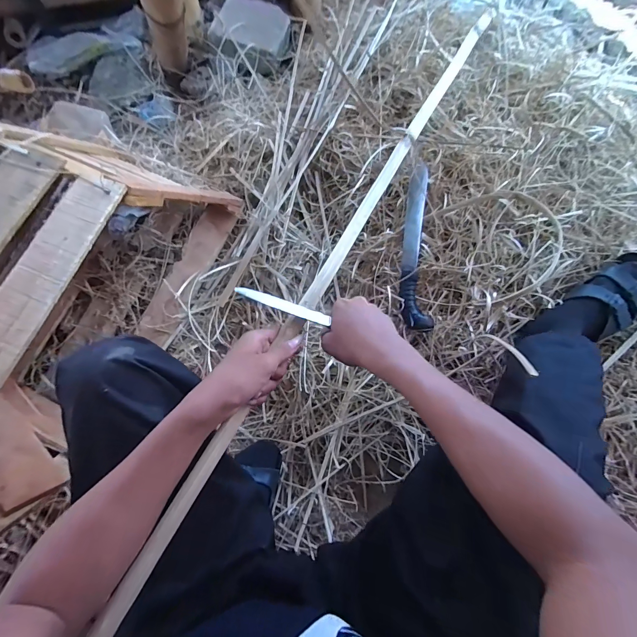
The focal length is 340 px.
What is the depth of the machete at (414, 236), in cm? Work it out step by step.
Opposite edges: (415, 165), (421, 331)
Real size ~ 34.4 cm
Size in the image = sqrt((421 - 415)**2 + (331 - 165)**2) = 166 px
Depth = focal length * real size / size in the image = 340 * 34.4 / 166 = 70.5 cm
